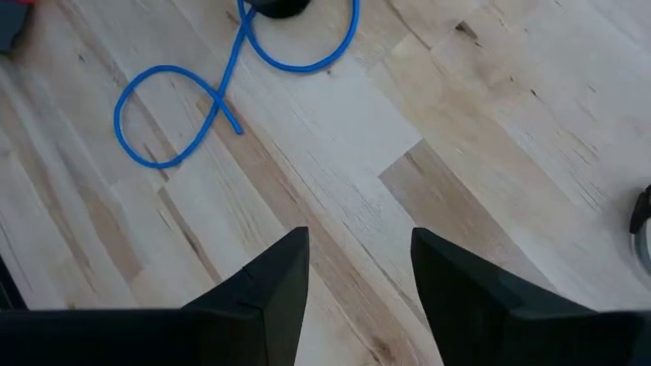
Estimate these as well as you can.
**Find the distance between the spot at pixel column 374, row 169 and the camera. Use inches.**
10 inches.

**how far away is the spot at pixel column 285, row 322 from the camera in this shot
Use inches.**
3 inches.

**I want to know how far the spot at pixel column 455, row 73 is from the camera. Use inches.**
9 inches.

**What's the distance from my viewpoint to the spot at pixel column 458, row 193 in inches?**
9 inches.

**Camera distance of the spot at pixel column 522, row 172 in inches?**
9 inches.

**The spot at pixel column 554, row 56 is less than 20 inches from camera, true?**
Yep.

